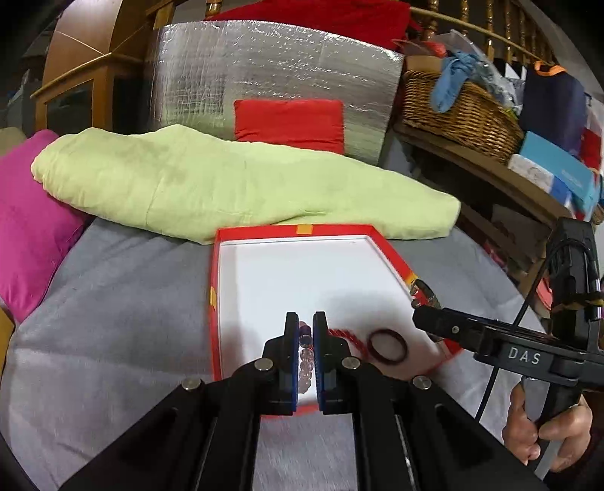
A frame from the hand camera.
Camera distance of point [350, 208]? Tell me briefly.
It's 401 mm away.
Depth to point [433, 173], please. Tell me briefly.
Approximately 964 mm.
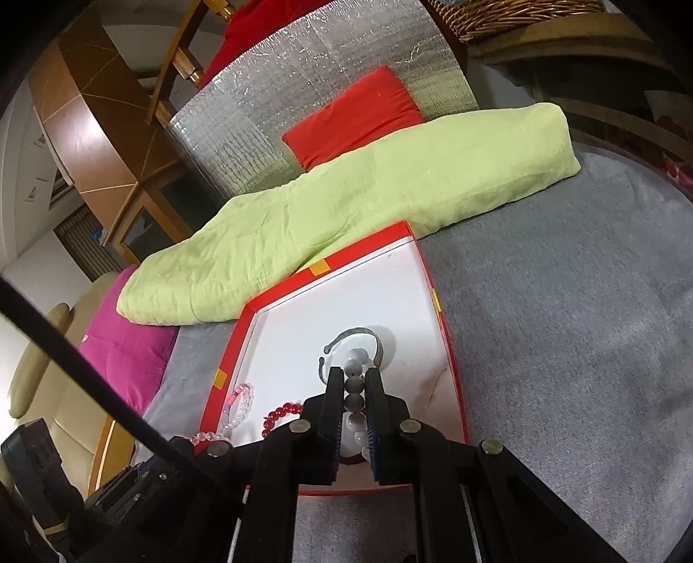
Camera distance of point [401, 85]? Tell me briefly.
It's 569 mm away.
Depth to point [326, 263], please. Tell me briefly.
Approximately 338 mm.
